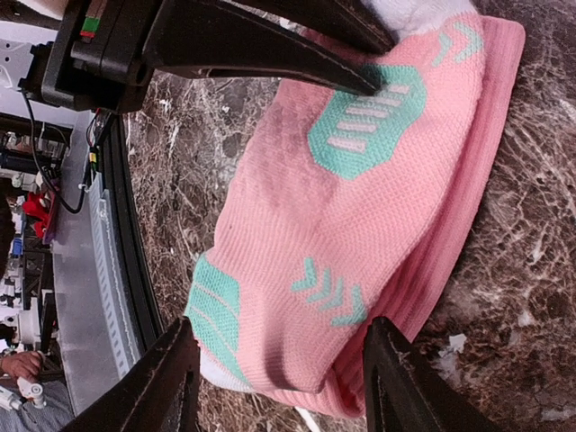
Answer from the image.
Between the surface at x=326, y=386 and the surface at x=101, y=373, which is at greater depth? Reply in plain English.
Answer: The surface at x=101, y=373 lies farther out.
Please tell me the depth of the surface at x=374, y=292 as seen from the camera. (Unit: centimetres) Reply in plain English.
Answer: Depth: 8.2 cm.
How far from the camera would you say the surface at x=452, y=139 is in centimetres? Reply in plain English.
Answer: 7.7 cm.
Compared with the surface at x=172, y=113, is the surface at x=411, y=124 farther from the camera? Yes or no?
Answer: No
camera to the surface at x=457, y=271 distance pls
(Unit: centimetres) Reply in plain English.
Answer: I'd estimate 9.1 cm.
